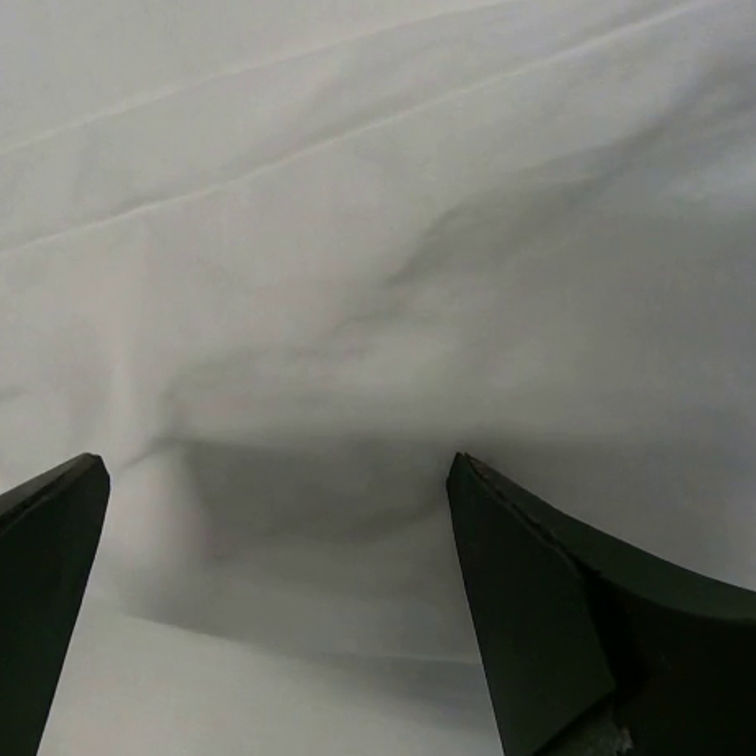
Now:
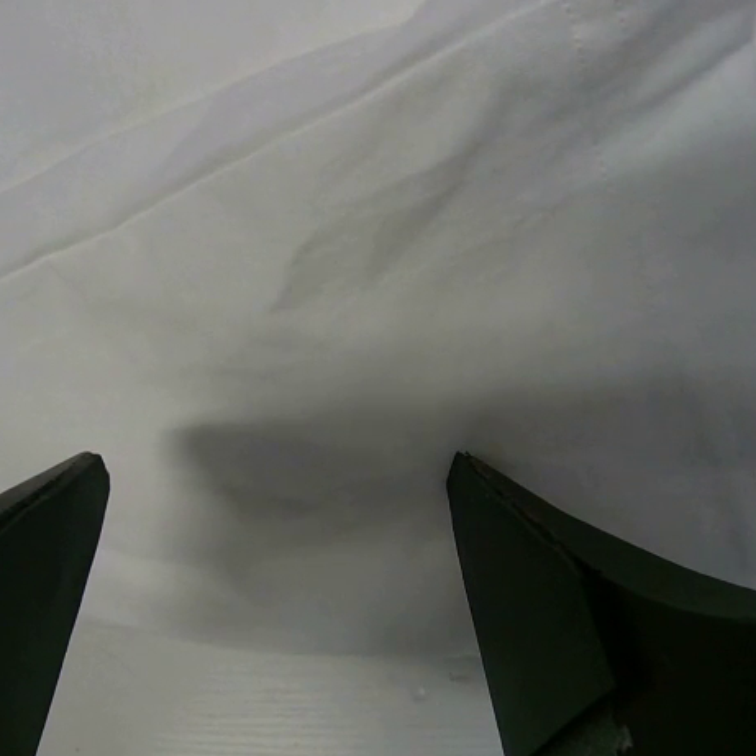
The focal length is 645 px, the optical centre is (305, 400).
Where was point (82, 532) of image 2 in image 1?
on the gripper
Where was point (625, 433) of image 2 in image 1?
hidden
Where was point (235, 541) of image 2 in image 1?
[237, 630]
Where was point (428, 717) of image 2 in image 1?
out of view
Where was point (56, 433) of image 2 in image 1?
hidden
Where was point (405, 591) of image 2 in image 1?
[389, 712]
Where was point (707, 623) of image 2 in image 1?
on the gripper
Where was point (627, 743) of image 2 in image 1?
on the gripper
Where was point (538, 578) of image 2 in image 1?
on the gripper
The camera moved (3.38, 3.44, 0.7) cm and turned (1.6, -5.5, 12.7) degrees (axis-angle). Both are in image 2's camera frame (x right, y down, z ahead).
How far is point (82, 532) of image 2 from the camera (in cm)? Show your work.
In image 1: it moves with the camera, so can't triangulate
Depth ≈ 13.5 cm
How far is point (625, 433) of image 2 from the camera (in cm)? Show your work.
In image 1: hidden, so can't triangulate
Depth ≈ 13.3 cm
